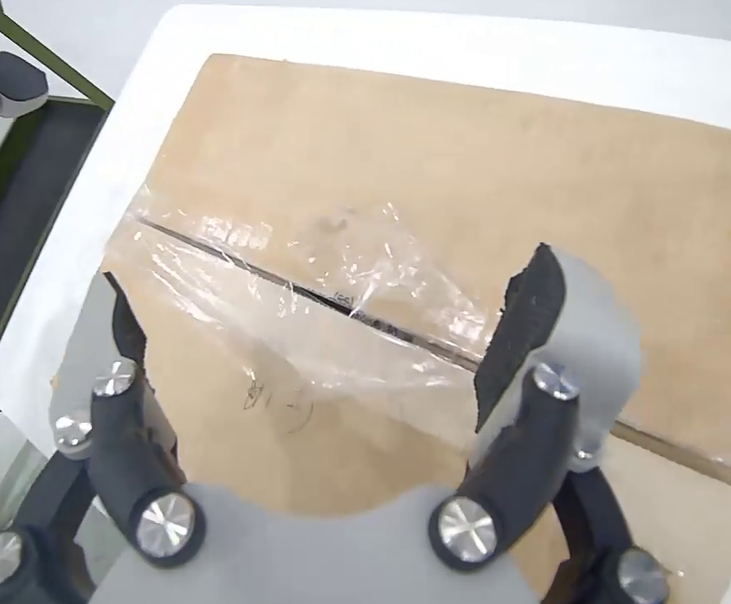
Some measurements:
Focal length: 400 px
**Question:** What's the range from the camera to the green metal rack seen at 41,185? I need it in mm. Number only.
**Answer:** 751

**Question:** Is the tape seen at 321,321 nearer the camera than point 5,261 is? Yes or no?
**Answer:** yes

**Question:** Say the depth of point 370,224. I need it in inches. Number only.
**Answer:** 7.2

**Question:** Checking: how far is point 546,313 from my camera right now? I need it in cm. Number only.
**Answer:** 8.6

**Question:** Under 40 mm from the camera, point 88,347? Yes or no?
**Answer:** no

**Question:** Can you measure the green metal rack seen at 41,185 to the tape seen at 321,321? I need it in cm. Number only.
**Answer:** 91.4

